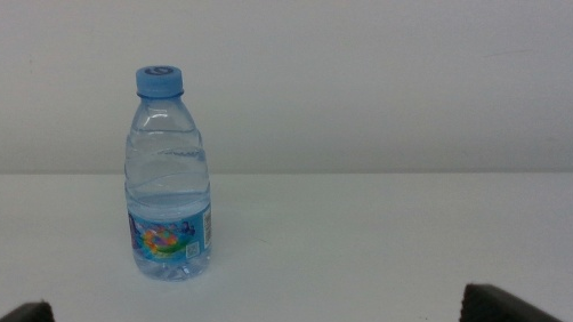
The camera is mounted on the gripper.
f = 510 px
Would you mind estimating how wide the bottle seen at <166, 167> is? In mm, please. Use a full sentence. The bottle seen at <166, 167> is approximately 61 millimeters in width.
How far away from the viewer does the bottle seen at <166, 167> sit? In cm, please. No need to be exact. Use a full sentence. The camera is separated from the bottle seen at <166, 167> by 36 centimeters.
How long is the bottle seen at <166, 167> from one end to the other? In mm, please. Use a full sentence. Taking its longest dimension, the bottle seen at <166, 167> measures about 160 millimeters.
